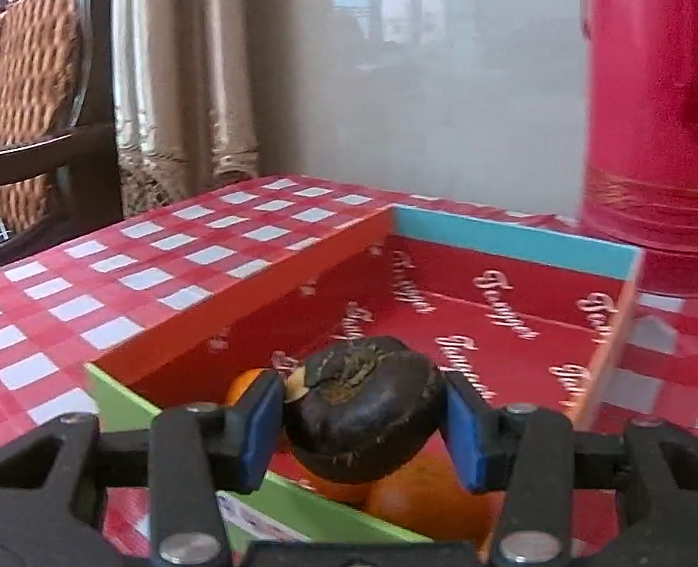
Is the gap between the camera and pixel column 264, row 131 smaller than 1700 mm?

Yes.

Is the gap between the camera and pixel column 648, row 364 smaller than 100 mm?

No.

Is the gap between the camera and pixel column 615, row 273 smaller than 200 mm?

No.

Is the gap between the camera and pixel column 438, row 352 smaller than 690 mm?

Yes.

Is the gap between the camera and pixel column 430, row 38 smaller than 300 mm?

No.

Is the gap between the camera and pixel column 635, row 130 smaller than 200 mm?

No.

